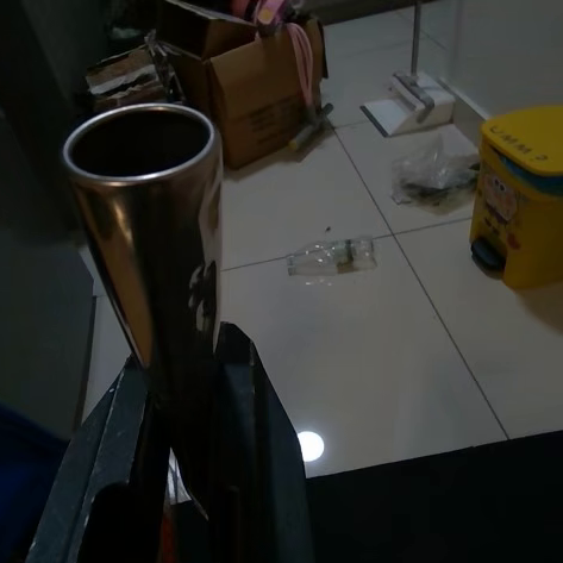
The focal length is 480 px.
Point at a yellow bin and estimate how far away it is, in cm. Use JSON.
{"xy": [546, 193], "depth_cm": 79.4}
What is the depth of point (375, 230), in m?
1.14
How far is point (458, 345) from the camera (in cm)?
88.3
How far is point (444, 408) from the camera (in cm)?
80.8
